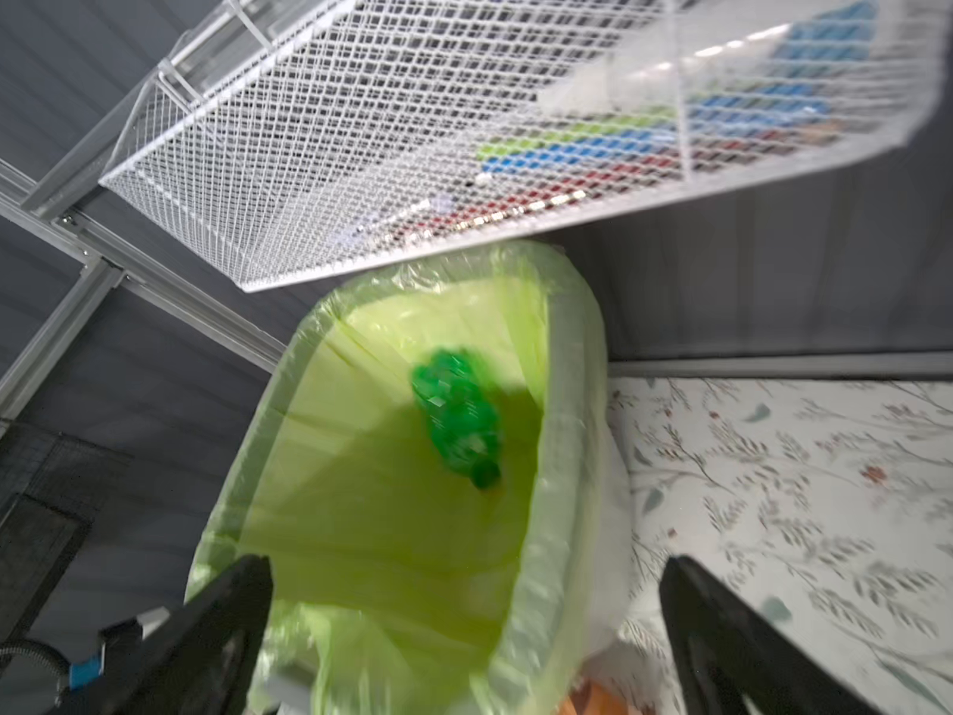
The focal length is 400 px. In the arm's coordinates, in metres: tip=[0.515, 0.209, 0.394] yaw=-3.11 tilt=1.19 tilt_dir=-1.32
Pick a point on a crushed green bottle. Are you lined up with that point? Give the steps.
Crushed green bottle: at (461, 415)
Where the gripper would land if lowered vertically: (566, 615)
Offset right in the image ≈ -0.118 m
Offset up in the image ≈ 0.175 m
Image right, in the arm's axes = (cos(yaw), sin(yaw)) = (cos(-3.11), sin(-3.11)) = (-1.000, -0.032)
Image up, in the arm's axes = (-sin(yaw), cos(yaw)) = (0.032, -1.000)
Move = offset right · image right + offset up · image up = -0.118 · (-1.000, -0.032) + 0.175 · (0.032, -1.000) = (0.124, -0.171) m
Target = tip + move = (0.515, 0.209) + (0.124, -0.171) = (0.639, 0.038) m
Distance to move = √(0.124² + (-0.171)²) = 0.211 m
Lined up (within 0.02 m)? 0.211 ≥ 0.02, so no
